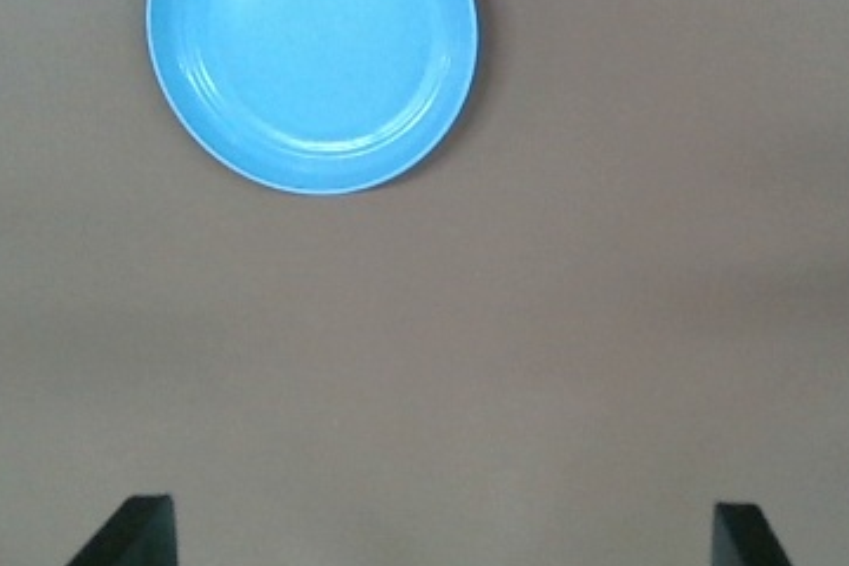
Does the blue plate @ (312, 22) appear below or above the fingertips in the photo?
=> above
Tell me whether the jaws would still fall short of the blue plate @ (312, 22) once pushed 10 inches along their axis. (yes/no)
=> yes
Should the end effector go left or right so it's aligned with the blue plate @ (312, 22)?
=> left
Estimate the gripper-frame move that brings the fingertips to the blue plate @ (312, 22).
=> left by 4.3 inches; up by 4.6 inches; forward by 16.4 inches
